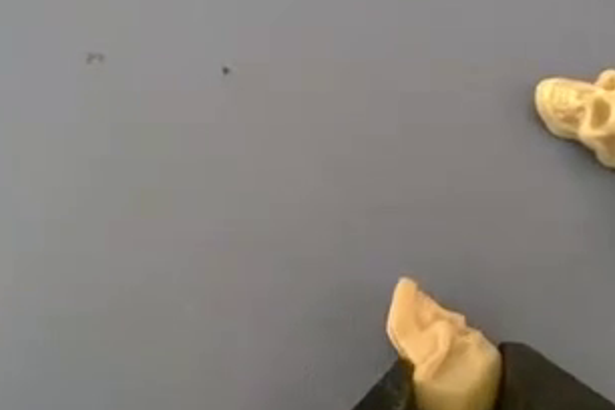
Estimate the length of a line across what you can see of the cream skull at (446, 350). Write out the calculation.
Real size ≈ 1.2 cm
Edge pixels: (411, 364), (484, 336)
Size in the image = √((484 - 411)² + (364 - 336)²) = 78 px
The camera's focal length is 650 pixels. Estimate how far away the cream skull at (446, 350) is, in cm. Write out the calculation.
Depth = focal length · real size / size in the image = 650 · 1.2 / 78 = 10.0 cm
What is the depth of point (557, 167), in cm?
11.1
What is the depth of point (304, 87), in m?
0.114
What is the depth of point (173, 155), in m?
0.113
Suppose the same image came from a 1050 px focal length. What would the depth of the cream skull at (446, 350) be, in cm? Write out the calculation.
Depth = focal length · real size / size in the image = 1050 · 1.2 / 78 = 16.2 cm
